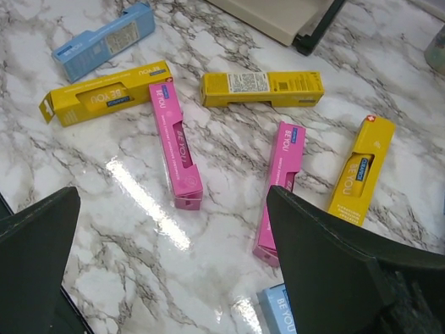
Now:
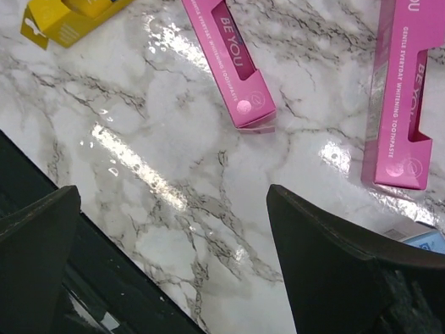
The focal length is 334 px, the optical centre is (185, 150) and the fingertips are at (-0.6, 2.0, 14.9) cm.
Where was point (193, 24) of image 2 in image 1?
[159, 130]
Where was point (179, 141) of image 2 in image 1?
[131, 206]
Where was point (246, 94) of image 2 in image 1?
[185, 176]
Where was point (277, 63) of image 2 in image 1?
[207, 167]
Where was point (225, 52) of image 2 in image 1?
[177, 150]
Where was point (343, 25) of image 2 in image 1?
[250, 154]
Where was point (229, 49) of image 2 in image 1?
[179, 149]
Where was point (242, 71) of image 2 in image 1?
[185, 164]
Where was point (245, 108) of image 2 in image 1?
[183, 185]
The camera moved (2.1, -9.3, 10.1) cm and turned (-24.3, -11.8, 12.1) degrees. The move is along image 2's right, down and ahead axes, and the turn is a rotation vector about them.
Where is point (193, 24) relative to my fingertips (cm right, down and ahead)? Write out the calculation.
Same point in image 1: (159, 130)
Lens distortion: small
With the camera's turn undone = (159, 130) rotated by (24.3, 11.8, -12.1) degrees = (209, -26)
Parallax in y = -26 - 24 = -50 px
Pixels from centre = -26 - 150 = -176 px
Depth = (focal length * move down - pixels from centre * move ahead) / parallax = (334 * (-9.3) - (-176) * 10.1) / (-50) = (-3106.2 - (-1777.6)) / (-50) = -1328.6 / (-50) = 26.6 cm
Right of the camera = (x - centre x) * depth / focal length = (193 - 185) * 26.6 / 334 = 0.6 cm
Down from the camera = (y - centre y) * depth / focal length = (24 - 150) * 26.6 / 334 = -10.0 cm
Offset = (right, down, depth) - fingertips = (0.6, -10.0, 26.6) - (-0.6, 2.0, 14.9) = (1.2, -12.0, 11.7) cm
Between the fingers? no
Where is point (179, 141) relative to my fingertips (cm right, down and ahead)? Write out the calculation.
Same point in image 1: (131, 206)
Lens distortion: small
With the camera's turn undone = (131, 206) rotated by (24.3, 11.8, -12.1) degrees = (198, 65)
Parallax in y = 65 - 141 = -76 px
Pixels from centre = 65 - 150 = -85 px
Depth = (focal length * move down - pixels from centre * move ahead) / parallax = (334 * (-9.3) - (-85) * 10.1) / (-76) = (-3106.2 - (-858.5)) / (-76) = -2247.7 / (-76) = 29.6 cm
Right of the camera = (x - centre x) * depth / focal length = (179 - 185) * 29.6 / 334 = -0.5 cm
Down from the camera = (y - centre y) * depth / focal length = (141 - 150) * 29.6 / 334 = -0.8 cm
Offset = (right, down, depth) - fingertips = (-0.5, -0.8, 29.6) - (-0.6, 2.0, 14.9) = (0.1, -2.8, 14.7) cm
Between the fingers? no
